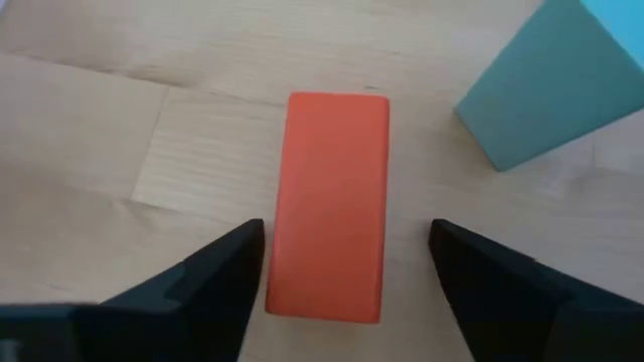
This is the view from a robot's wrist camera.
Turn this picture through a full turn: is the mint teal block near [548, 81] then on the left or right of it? Right.
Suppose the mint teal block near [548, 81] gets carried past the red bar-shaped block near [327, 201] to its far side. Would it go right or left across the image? Left.
